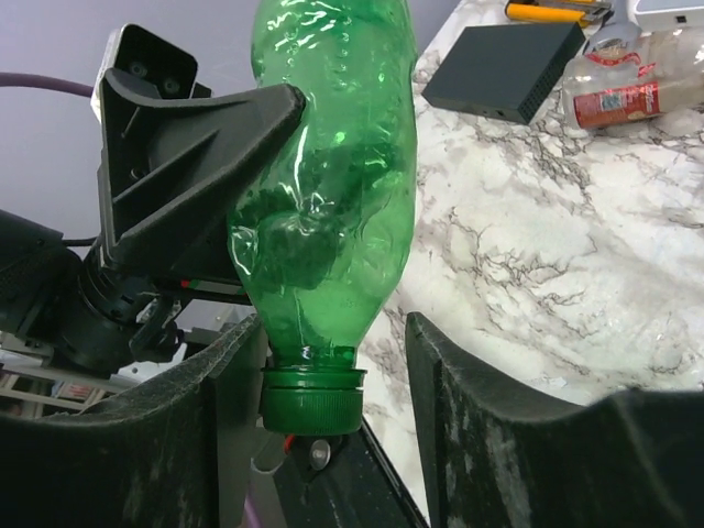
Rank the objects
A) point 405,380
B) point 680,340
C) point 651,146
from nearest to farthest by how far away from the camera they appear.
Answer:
1. point 405,380
2. point 680,340
3. point 651,146

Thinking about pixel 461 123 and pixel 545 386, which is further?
pixel 461 123

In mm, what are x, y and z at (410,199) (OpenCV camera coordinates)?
(17, -21, 133)

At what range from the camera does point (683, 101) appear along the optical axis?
314mm

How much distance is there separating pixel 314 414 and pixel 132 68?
0.203 m

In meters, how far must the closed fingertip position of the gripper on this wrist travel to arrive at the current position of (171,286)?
0.072

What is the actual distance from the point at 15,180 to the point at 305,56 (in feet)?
1.858

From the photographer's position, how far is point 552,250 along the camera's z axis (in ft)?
1.175

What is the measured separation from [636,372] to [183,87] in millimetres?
332

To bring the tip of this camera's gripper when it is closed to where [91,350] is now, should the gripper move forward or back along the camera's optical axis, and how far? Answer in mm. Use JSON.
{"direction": "forward", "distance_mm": 78}

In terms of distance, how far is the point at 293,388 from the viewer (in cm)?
11.6

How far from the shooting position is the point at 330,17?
0.421 ft

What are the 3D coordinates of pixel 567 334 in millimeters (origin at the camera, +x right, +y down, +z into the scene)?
(159, 51, 323)

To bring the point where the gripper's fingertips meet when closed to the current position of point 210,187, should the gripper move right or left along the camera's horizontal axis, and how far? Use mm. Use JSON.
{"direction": "left", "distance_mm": 38}

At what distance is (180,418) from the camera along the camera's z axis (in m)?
0.065

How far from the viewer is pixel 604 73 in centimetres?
32.4

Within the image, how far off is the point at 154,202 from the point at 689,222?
334 mm

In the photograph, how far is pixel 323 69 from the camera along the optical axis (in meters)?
0.126

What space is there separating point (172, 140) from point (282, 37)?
5.8 cm

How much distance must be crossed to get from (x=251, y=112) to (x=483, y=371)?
3.86 inches

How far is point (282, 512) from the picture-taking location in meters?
0.452

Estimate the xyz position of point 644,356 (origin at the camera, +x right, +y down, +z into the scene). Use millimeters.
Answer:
(191, 59, 282)

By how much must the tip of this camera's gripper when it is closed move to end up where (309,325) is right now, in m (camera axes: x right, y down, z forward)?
(-0.007, -0.003, -0.029)

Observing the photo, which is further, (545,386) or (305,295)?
(545,386)

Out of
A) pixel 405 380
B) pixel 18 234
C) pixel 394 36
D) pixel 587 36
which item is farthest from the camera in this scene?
pixel 587 36

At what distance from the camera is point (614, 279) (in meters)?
0.314

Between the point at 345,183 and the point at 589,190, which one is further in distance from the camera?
the point at 589,190
